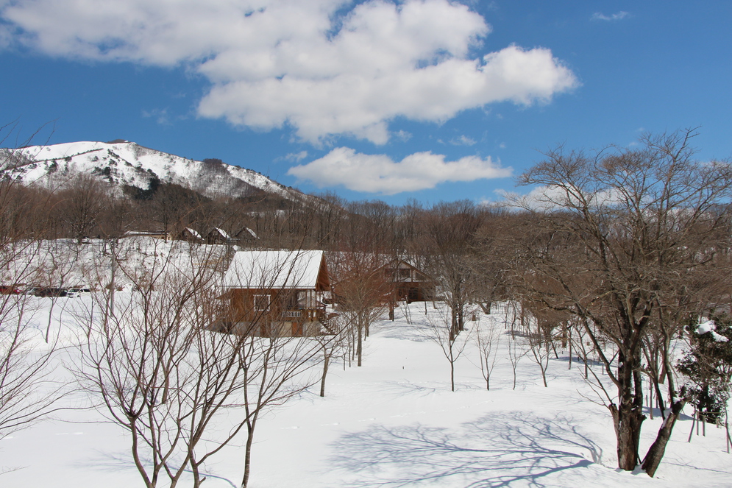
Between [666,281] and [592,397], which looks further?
[592,397]

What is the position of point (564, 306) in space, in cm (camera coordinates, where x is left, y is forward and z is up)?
(-448, 917, -141)

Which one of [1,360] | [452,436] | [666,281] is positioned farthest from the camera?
[452,436]

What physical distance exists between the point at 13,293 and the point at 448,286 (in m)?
27.8

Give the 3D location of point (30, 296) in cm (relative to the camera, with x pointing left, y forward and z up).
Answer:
(472, 572, -73)

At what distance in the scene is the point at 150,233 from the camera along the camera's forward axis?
4.90 meters

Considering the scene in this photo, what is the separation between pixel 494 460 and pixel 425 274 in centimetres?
2773

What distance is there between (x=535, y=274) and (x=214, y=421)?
377 inches

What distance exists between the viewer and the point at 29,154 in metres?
4.16

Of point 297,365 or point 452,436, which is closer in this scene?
point 297,365

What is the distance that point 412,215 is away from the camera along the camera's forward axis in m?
64.4

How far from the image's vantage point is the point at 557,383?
19391 mm

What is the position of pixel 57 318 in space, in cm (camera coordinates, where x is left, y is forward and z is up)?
(1615, 2127, -388)

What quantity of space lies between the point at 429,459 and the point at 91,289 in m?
8.37

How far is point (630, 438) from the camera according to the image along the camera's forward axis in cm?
881

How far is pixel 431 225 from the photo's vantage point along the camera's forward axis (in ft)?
159

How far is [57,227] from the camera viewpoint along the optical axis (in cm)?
525

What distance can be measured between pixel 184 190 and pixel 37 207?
2237 mm

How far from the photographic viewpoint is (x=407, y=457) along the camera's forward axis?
988 cm

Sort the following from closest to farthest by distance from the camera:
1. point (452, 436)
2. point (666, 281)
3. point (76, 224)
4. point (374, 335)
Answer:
1. point (76, 224)
2. point (666, 281)
3. point (452, 436)
4. point (374, 335)

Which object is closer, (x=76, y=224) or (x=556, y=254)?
(x=76, y=224)

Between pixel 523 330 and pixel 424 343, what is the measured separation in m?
7.48

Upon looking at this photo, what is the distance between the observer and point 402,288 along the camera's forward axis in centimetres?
4172
